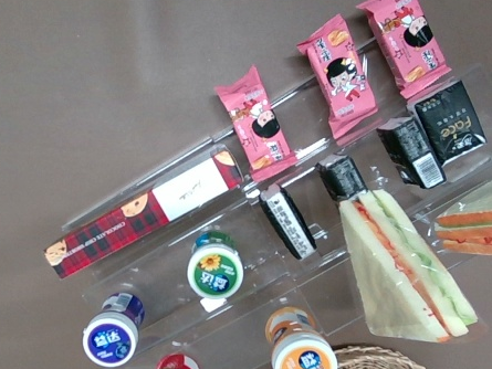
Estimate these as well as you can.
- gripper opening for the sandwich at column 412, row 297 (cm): 7.9
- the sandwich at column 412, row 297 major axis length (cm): 14.7
